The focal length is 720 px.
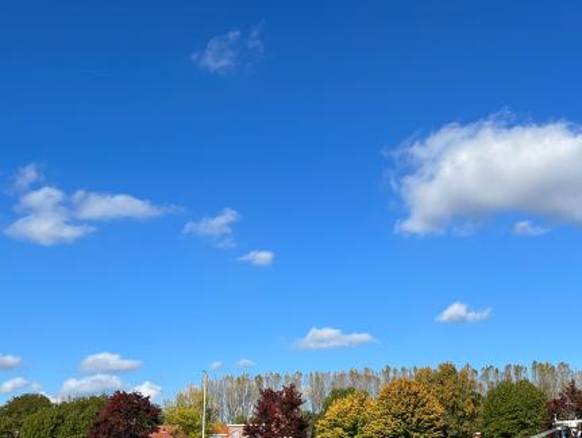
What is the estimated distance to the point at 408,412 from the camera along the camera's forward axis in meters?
71.7

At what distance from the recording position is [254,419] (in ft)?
252

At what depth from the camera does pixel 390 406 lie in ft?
239

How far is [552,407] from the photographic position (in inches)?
2685

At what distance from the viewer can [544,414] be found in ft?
239

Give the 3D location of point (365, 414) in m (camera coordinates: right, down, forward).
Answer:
(8.14, 21.47, 77.89)

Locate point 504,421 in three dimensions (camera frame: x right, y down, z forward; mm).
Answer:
(21851, 20762, 72941)

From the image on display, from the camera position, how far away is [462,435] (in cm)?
7654

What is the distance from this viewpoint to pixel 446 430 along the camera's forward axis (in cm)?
7485

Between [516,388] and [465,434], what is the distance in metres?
7.41

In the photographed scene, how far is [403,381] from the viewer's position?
247 feet

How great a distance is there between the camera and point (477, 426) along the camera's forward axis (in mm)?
77885

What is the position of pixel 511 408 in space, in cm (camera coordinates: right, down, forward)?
(2264, 1961, 7337)
